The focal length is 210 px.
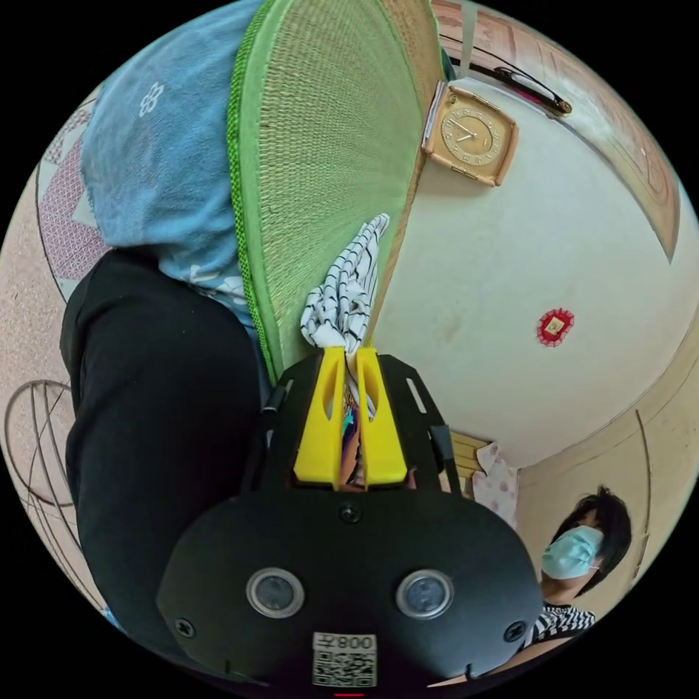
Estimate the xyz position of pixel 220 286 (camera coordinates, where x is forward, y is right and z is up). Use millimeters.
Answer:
(118, -84, 42)

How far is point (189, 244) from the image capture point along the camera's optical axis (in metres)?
0.09

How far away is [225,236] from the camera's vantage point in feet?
0.31

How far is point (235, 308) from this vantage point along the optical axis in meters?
0.13

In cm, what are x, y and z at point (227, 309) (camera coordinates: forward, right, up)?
(13.2, -8.6, 2.9)

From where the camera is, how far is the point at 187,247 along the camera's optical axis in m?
0.09

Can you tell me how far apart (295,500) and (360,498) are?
18 mm

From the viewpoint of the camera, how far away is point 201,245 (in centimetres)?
9.5

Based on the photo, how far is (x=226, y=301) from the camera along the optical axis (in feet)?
0.43

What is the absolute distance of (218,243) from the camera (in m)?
0.10

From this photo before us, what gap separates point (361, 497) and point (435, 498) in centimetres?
2.1

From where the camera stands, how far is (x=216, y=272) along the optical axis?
11.3 cm

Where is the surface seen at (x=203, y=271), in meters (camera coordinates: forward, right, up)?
(0.108, -0.093, 0.050)

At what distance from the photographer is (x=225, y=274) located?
0.12m
